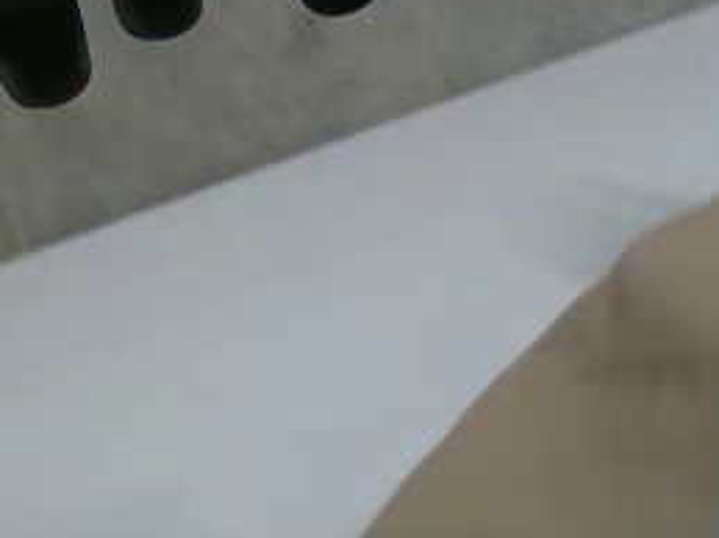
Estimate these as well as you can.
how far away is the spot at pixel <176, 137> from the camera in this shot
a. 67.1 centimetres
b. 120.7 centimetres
a.
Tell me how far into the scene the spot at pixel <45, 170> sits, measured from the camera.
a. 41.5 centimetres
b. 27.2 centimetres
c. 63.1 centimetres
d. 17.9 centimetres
c.
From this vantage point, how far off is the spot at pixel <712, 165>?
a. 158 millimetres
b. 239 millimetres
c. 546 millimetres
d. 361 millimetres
c.
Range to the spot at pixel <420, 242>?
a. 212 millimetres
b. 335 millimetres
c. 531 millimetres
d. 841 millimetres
c.
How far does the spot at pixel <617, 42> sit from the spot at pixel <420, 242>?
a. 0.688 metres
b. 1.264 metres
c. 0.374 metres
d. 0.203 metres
c.
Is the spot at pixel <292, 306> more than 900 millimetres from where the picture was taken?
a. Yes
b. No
b.
